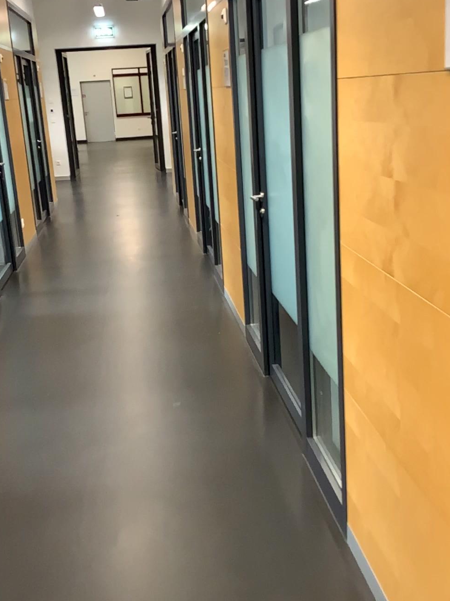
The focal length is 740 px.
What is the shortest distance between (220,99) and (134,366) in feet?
5.55

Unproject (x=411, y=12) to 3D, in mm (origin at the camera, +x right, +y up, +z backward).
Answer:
(403, 621, -1560)

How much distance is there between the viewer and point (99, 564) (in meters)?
2.57

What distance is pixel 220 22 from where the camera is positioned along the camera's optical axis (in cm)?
425

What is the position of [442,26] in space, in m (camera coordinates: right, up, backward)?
(0.42, 0.53, -1.40)

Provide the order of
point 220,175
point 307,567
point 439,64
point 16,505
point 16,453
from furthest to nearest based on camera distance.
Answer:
point 220,175, point 16,453, point 16,505, point 307,567, point 439,64

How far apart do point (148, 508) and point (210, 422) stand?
2.48 feet

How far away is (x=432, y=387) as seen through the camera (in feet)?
5.51

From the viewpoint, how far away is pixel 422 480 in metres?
1.81

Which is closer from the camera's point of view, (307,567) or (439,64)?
(439,64)

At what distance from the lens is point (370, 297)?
2054mm

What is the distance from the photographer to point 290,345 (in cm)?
372

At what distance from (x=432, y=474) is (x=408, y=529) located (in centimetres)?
29

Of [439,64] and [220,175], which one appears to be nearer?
[439,64]

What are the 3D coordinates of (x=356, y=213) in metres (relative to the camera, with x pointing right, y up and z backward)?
(0.38, 0.25, -2.10)

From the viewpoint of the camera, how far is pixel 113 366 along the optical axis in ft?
14.2

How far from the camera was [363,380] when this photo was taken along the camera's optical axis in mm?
2196

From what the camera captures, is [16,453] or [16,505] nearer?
[16,505]

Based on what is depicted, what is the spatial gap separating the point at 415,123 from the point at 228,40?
9.39 feet

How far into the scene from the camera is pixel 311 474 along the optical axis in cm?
300

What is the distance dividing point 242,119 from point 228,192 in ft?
1.72

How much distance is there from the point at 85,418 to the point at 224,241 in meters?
1.75

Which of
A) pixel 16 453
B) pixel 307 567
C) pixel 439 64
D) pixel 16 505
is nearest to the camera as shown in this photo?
pixel 439 64
